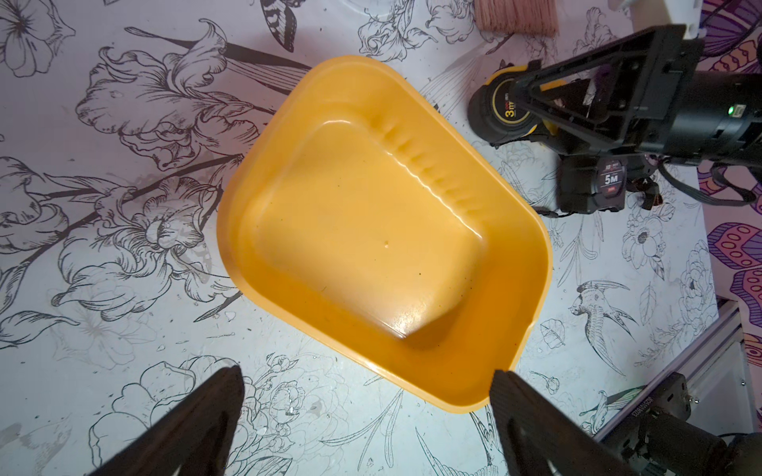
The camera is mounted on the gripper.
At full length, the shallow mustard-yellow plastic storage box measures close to 10 inches.
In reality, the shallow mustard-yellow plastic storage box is 6 inches wide.
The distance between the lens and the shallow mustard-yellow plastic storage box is 9 inches.
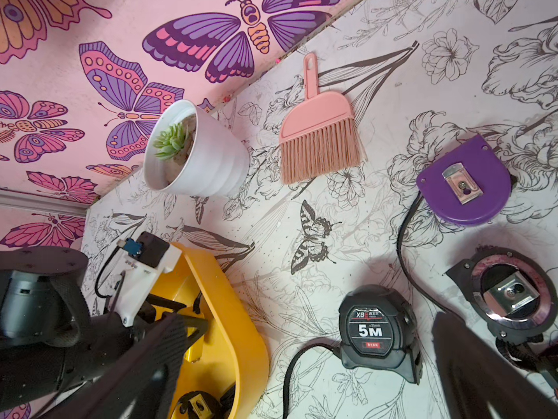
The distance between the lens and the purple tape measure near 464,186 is 9 inches.
